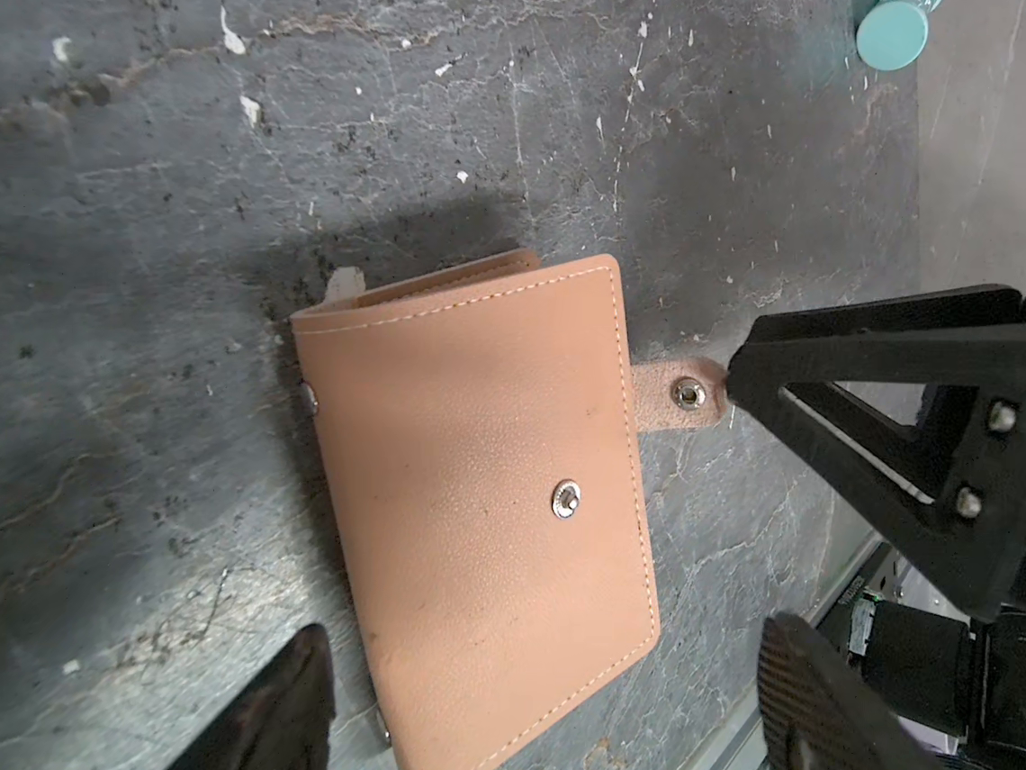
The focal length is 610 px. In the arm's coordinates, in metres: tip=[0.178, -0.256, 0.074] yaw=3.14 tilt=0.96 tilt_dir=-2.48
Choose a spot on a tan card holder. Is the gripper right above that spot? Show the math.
Tan card holder: at (467, 372)
Going straight down, the gripper lands at: (381, 596)
Gap right in the image ≈ 0.014 m
Gap up in the image ≈ 0.043 m
Image right, in the arm's axes = (cos(yaw), sin(yaw)) = (cos(3.14), sin(3.14)) = (-1.000, 0.002)
Image up, in the arm's axes = (-sin(yaw), cos(yaw)) = (-0.002, -1.000)
Move = gap right * image right + gap up * image up = 0.014 * (-1.000, 0.002) + 0.043 * (-0.002, -1.000) = (-0.014, -0.043) m
Goal = tip + move = (0.178, -0.256) + (-0.014, -0.043) = (0.164, -0.299) m
Length of the move = sqrt((-0.014)^2 + (-0.043)^2) = 0.045 m
Lined up (within 0.02 m)? 0.045 >= 0.02, so no
